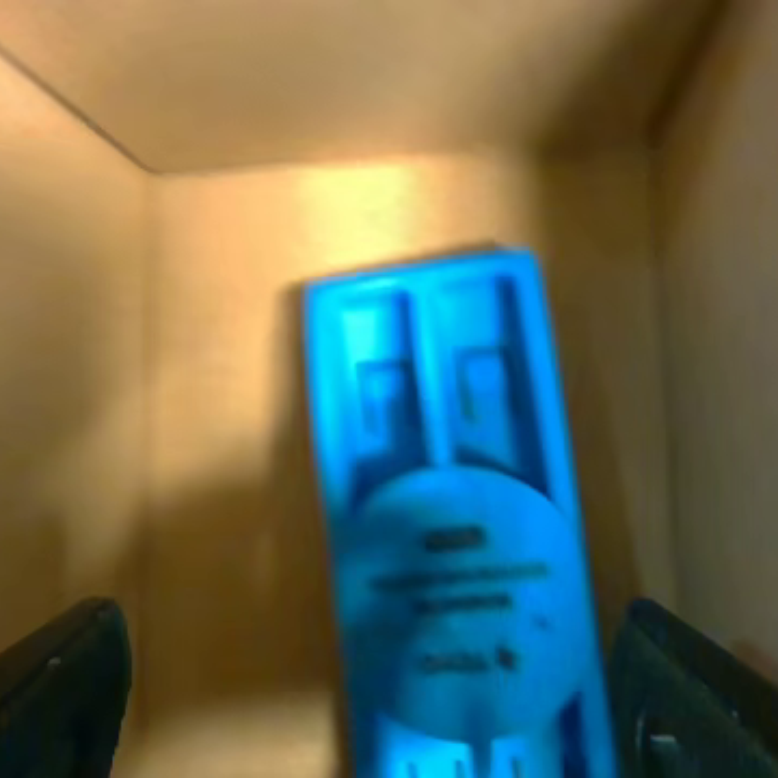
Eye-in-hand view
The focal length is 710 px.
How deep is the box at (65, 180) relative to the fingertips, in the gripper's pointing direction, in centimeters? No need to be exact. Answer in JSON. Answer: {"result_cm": 9}
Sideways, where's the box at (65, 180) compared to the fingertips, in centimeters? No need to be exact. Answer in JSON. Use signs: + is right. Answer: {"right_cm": -6}
